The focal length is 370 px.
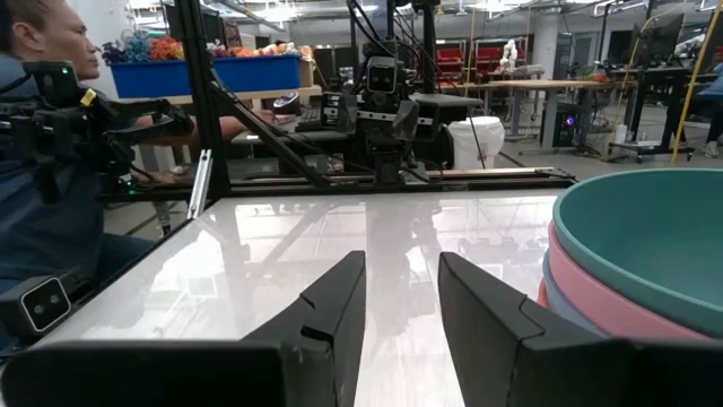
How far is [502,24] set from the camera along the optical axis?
181.59 inches

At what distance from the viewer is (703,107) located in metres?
4.10

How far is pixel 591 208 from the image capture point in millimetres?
220

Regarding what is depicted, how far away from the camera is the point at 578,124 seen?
436.4cm

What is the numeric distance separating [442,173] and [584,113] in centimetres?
437.4

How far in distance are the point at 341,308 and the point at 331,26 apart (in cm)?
447.3

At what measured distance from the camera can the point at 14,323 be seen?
0.37 meters

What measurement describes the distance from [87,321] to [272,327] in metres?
0.48

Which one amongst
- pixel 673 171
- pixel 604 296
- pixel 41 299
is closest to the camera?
pixel 604 296

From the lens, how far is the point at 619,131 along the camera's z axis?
4.26m

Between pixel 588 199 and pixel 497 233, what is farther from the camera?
pixel 497 233

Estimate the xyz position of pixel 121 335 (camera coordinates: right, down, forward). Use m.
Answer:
(-0.263, 0.140, 0.390)

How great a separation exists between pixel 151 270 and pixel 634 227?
568 mm

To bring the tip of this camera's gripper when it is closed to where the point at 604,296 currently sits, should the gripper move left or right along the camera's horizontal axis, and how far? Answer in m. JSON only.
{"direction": "right", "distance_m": 0.094}

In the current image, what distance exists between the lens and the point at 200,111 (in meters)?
0.73

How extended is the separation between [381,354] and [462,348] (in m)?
0.29

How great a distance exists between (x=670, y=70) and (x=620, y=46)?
653 mm

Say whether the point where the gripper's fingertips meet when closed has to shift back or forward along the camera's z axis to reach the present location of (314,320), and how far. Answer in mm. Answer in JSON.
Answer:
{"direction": "back", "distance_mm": 45}

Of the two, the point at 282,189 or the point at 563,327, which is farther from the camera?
the point at 282,189

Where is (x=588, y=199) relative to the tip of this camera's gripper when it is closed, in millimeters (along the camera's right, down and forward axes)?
(125, -23, 109)

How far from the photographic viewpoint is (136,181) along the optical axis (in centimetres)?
85.7

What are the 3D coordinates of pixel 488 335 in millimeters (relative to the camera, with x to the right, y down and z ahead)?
(23, 24, 68)

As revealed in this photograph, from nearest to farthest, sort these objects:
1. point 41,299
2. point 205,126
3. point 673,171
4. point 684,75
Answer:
point 673,171 → point 41,299 → point 205,126 → point 684,75

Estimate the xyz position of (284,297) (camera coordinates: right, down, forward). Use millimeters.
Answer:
(-98, 113, 446)

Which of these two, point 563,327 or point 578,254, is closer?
point 563,327

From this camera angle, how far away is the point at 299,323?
6.3 cm

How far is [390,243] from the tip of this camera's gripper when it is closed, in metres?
0.46
